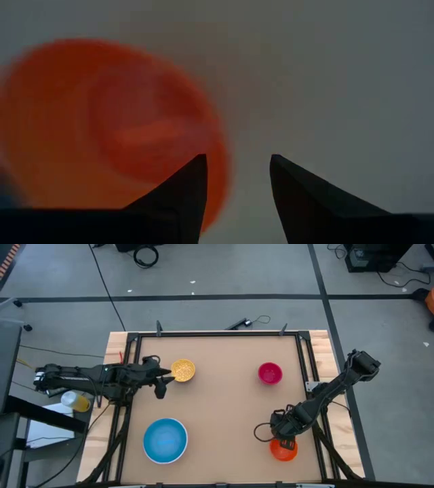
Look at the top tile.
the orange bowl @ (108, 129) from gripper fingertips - 0.09 metres
